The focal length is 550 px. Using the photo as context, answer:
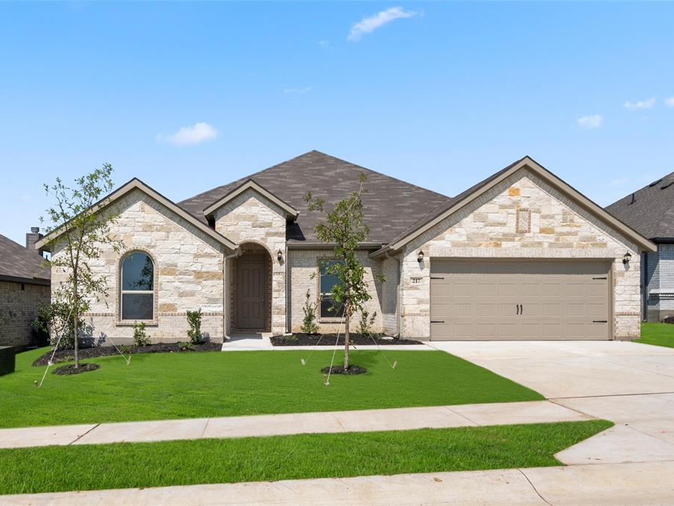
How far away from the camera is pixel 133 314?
678 inches

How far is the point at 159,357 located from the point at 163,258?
3.62 m

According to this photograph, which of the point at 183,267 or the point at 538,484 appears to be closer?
the point at 538,484

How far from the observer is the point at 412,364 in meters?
13.1

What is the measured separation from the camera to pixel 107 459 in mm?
6259

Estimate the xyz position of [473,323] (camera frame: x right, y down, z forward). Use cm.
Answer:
(456, 237, 1843)

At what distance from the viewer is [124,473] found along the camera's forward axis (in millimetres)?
5835

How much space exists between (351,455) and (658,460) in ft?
11.5

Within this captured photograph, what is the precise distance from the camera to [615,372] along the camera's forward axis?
1224 centimetres

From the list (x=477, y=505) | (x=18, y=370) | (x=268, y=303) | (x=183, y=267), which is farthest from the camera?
(x=268, y=303)

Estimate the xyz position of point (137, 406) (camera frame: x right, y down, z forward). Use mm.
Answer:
(-3226, 2479, 9017)

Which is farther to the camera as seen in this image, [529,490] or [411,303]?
[411,303]

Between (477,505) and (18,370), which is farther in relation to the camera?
(18,370)

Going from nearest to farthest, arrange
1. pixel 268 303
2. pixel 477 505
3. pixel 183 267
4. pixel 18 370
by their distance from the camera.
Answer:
pixel 477 505 → pixel 18 370 → pixel 183 267 → pixel 268 303

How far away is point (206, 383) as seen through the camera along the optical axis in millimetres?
10841

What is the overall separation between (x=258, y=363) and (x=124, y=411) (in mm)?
4937

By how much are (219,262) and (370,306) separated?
19.3 ft

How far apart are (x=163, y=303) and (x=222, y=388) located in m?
7.49

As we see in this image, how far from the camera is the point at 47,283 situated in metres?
20.4

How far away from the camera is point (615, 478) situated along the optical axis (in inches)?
227

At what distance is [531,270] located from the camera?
18.7 m

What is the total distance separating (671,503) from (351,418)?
417 cm

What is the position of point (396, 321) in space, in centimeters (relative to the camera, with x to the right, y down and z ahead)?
(200, 231, 1864)
